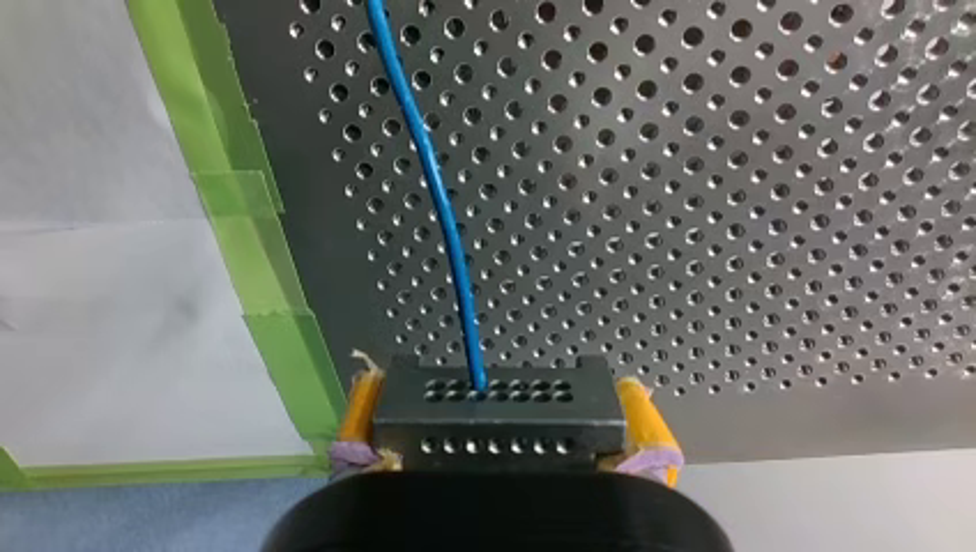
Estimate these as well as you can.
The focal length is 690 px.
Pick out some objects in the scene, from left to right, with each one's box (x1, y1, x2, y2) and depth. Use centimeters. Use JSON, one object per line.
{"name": "green tape", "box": [0, 446, 28, 490], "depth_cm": 53.5}
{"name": "green tape", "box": [0, 455, 329, 490], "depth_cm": 49.8}
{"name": "white paper sheet", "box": [0, 0, 311, 467], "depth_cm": 43.3}
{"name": "green tape", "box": [129, 0, 345, 453], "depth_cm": 31.4}
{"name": "perforated metal panel", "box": [216, 0, 976, 460], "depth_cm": 34.4}

